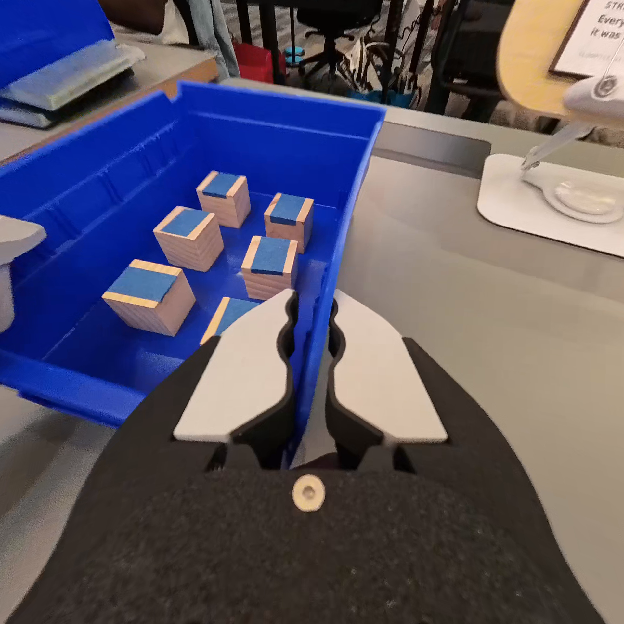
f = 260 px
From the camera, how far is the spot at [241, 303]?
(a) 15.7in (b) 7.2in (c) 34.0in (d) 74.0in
b
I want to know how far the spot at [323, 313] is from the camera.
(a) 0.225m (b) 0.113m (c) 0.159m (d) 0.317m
b
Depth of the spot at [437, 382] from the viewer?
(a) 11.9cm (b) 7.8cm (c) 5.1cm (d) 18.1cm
b
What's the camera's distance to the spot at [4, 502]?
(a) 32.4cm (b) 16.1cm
b
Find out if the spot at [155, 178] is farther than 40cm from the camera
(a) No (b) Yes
a
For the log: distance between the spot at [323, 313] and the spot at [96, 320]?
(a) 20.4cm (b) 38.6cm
a
